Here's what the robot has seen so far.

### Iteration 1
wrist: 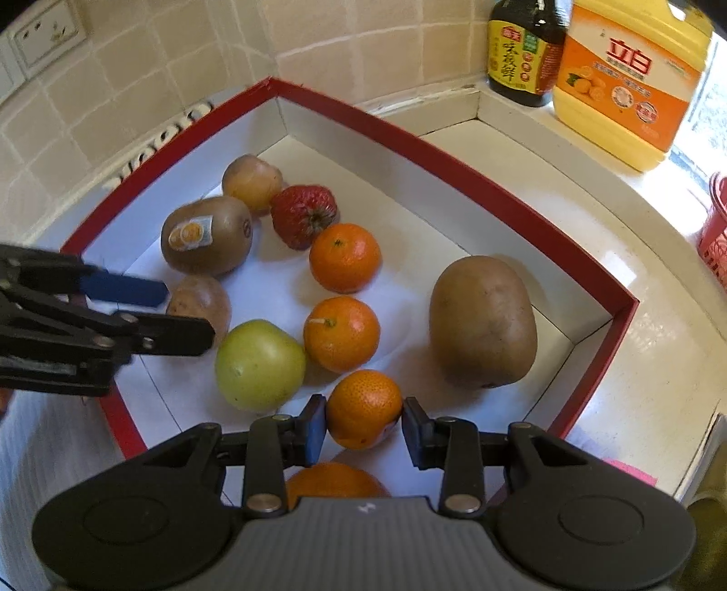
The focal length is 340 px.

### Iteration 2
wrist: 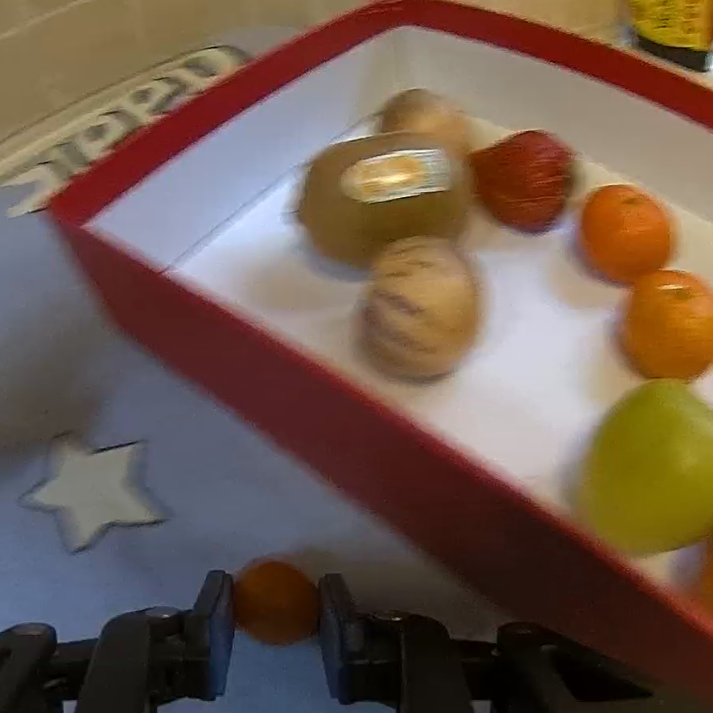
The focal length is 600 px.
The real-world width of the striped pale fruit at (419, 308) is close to 3.7 cm.
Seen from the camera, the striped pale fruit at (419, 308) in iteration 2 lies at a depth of 17.0 cm.
